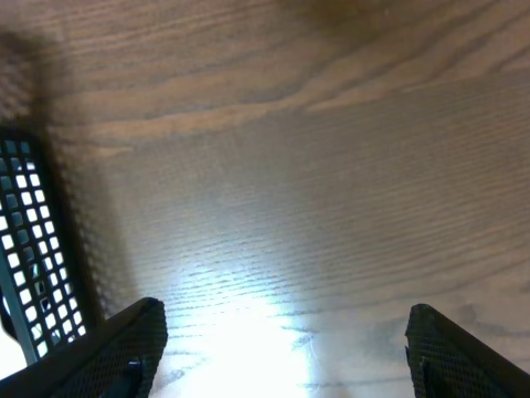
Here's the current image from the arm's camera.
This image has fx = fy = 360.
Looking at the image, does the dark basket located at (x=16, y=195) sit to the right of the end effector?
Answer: no
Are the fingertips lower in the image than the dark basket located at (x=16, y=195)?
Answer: Yes.
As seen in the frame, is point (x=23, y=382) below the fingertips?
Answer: Yes.
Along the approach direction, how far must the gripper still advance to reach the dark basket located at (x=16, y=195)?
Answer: 14 cm ahead.
